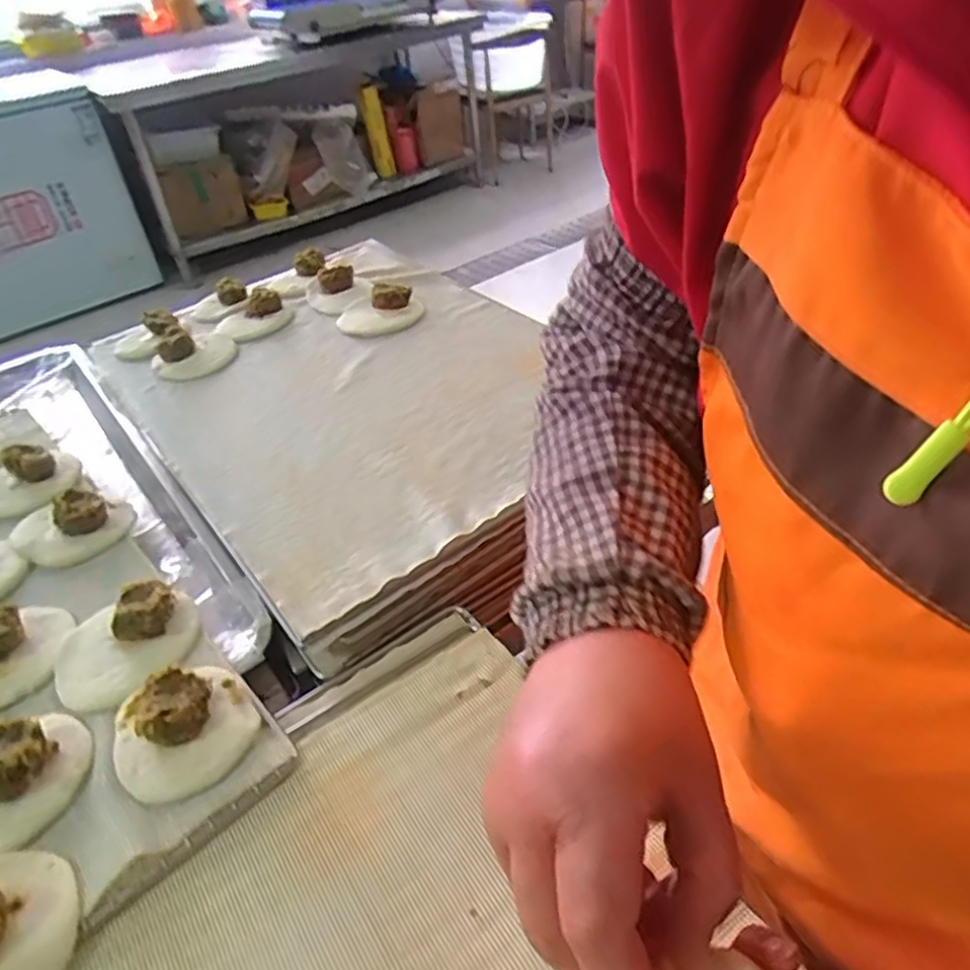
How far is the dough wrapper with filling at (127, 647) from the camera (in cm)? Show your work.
Edge pixels: (60, 701), (188, 596)
Real span ≈ 11.3 cm
Span in the image = √((188 - 60)² + (701 - 596)²) = 166 px
Focal length ≈ 700 px
Depth = focal length × real span / span in the image = 700 × 11.3 / 166 = 47.7 cm
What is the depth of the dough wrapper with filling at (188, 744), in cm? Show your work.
Edge pixels: (114, 726), (263, 726)
Real span ≈ 8.9 cm
Span in the image = 263 - 114 = 149 px
Depth = focal length × real span / span in the image = 700 × 8.9 / 149 = 41.8 cm
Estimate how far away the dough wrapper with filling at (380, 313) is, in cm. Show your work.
Edge pixels: (340, 315), (424, 314)
Real span ≈ 9.6 cm
Span in the image = √((424 - 340)² + (315 - 314)²) = 84 px
Depth = focal length × real span / span in the image = 700 × 9.6 / 84 = 80.0 cm
